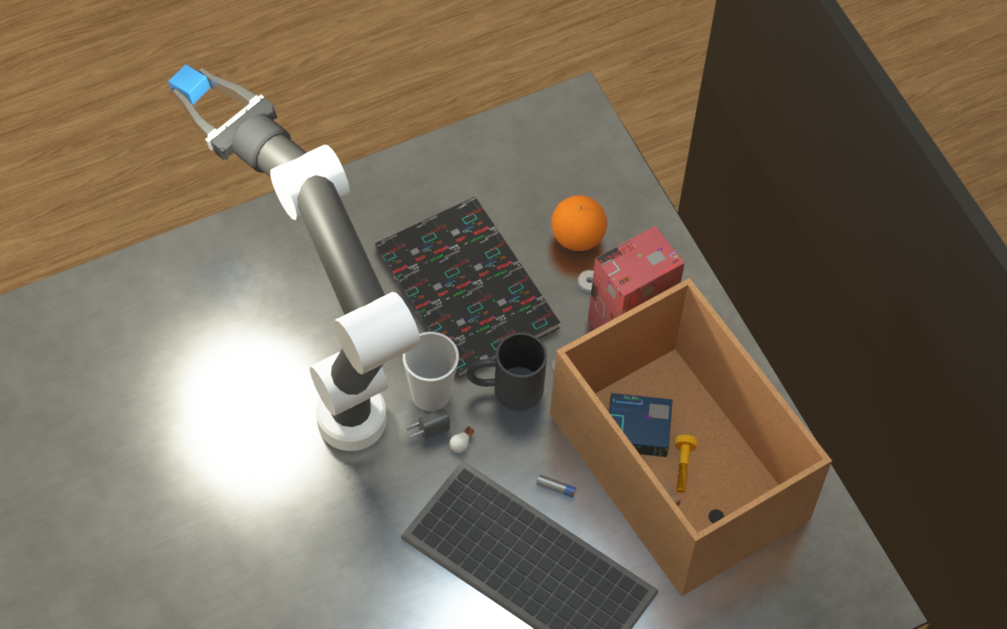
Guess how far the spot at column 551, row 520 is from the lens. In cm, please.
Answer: Somewhere near 273 centimeters.
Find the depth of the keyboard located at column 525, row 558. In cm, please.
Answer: About 270 centimeters from the camera.
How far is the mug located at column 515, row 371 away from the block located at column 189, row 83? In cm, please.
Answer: They're about 56 centimeters apart.
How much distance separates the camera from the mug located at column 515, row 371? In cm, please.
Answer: The mug located at column 515, row 371 sits about 284 centimeters away.
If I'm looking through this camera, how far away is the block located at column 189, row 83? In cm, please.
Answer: Maybe 276 centimeters.
